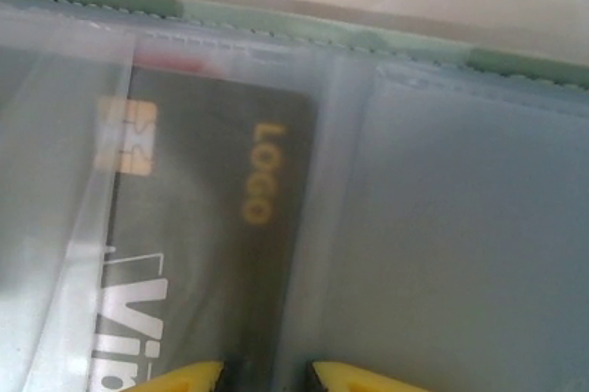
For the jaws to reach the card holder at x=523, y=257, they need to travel 0.03 m to the right, 0.03 m up and 0.01 m back.
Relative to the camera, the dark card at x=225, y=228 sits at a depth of 0.09 m.
